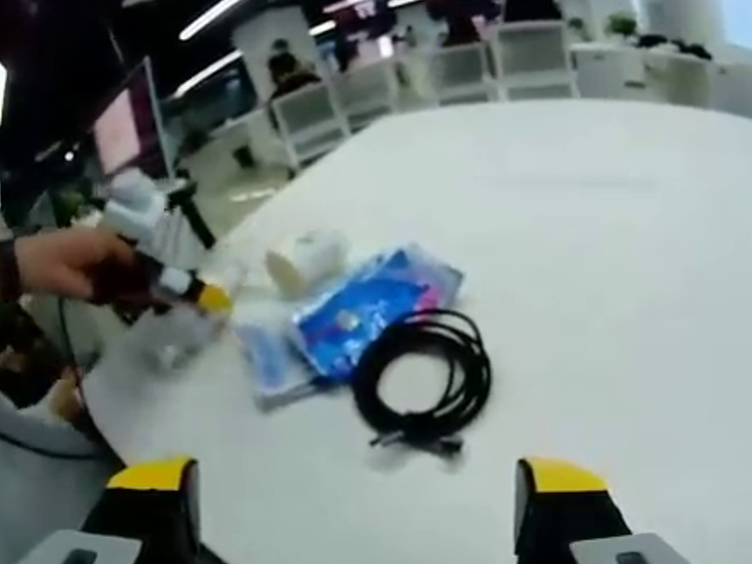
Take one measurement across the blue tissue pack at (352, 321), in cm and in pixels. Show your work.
True span ≈ 14.9 cm
Edge pixels: (306, 356), (437, 260)
Span in the image = √((437 − 306)² + (356 − 260)²) = 162 px
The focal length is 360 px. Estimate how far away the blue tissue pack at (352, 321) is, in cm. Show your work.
Depth = focal length × true span / span in the image = 360 × 14.9 / 162 = 33.1 cm
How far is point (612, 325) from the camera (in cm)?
23.9
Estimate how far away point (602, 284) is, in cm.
27.4
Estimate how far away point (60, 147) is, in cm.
345.5
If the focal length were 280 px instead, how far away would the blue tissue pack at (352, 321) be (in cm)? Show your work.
Depth = focal length × true span / span in the image = 280 × 14.9 / 162 = 25.8 cm
